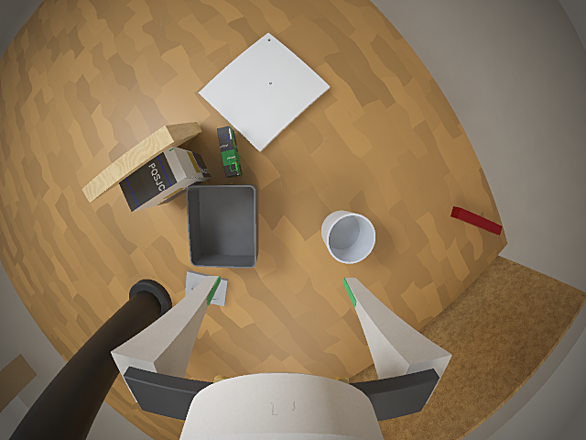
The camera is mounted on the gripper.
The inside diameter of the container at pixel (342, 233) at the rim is 70 mm.
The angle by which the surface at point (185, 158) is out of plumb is 0°.
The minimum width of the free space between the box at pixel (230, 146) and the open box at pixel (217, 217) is 11 mm.
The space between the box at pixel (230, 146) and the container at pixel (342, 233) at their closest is 151 mm.
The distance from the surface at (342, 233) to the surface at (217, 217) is 211 mm.
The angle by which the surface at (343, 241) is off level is 0°.
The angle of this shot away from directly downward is 10°.
